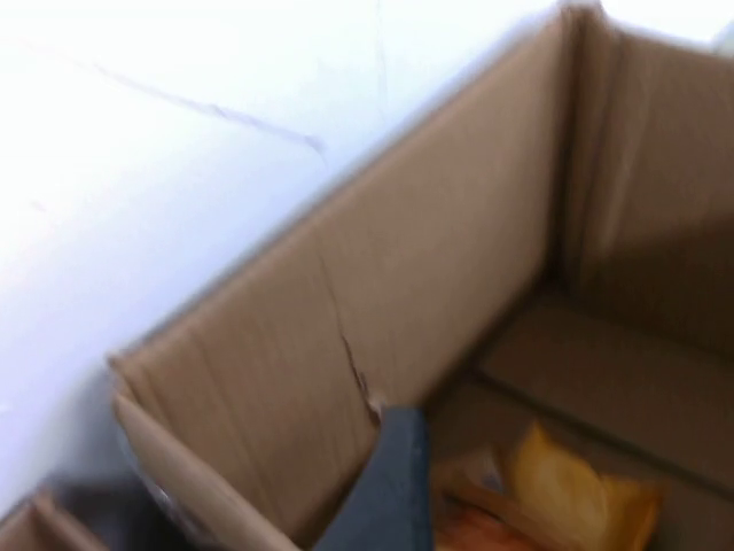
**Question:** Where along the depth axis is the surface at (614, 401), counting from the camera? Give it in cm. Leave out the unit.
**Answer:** 45.3

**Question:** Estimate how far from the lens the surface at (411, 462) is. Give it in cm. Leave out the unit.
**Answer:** 9.1

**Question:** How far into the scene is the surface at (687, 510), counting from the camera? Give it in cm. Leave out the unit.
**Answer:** 39.7

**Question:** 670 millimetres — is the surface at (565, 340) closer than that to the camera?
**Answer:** Yes.

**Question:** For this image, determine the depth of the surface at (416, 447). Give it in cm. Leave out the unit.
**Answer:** 9.5

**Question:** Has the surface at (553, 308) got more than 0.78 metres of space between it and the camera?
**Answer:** No.

